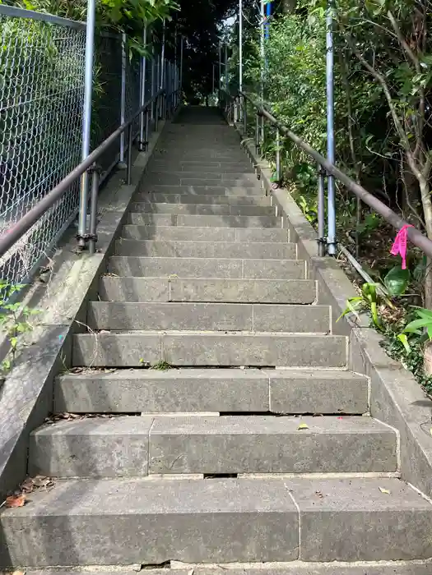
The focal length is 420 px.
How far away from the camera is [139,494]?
68.4 inches

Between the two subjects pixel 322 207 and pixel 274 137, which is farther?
pixel 274 137

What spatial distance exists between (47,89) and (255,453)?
2.71 metres

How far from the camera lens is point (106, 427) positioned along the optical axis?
1.98 meters

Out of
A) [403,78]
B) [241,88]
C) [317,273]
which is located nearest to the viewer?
[403,78]

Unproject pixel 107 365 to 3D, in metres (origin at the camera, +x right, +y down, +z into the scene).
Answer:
(-0.63, 0.45, 2.44)

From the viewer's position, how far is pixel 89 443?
189cm

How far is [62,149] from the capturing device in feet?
10.5

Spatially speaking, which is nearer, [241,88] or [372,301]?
[372,301]

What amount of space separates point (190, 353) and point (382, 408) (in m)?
1.07

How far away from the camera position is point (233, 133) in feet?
29.2

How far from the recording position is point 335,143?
3441 millimetres

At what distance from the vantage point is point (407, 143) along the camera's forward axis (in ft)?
8.30

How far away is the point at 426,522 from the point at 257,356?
3.79 ft

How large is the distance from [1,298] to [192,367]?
1121 millimetres

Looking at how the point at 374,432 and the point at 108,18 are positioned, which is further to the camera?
the point at 108,18

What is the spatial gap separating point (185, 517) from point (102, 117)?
11.8ft

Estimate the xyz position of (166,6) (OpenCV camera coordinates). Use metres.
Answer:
(-0.44, -2.52, 3.79)

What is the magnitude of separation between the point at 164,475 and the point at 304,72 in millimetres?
3778

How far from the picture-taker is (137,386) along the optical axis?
2189 mm

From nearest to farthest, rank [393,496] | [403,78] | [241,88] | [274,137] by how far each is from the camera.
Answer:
[393,496] < [403,78] < [274,137] < [241,88]

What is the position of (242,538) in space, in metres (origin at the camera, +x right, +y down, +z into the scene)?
(0.10, 0.96, 1.62)

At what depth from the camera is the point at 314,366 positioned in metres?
2.53
